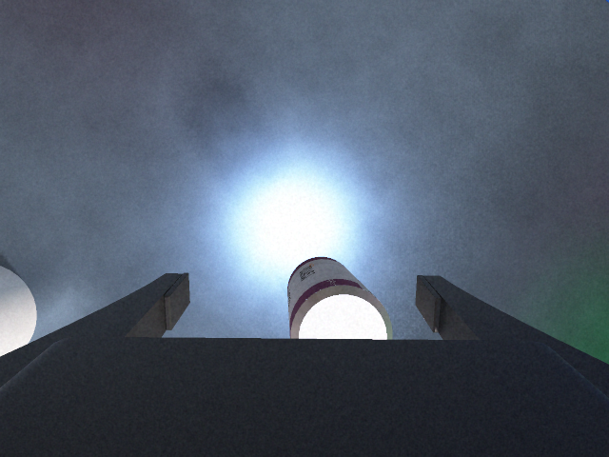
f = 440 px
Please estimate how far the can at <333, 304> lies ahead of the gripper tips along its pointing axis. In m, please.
About 0.060 m.
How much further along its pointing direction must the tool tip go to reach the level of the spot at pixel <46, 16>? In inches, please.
About 8.4 in.
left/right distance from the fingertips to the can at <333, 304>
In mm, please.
15 mm right.
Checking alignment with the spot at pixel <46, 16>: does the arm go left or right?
Left.
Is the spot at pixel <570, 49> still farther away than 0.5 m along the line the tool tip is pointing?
No.
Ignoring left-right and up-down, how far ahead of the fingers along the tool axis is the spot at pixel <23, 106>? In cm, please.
About 20.1 cm.
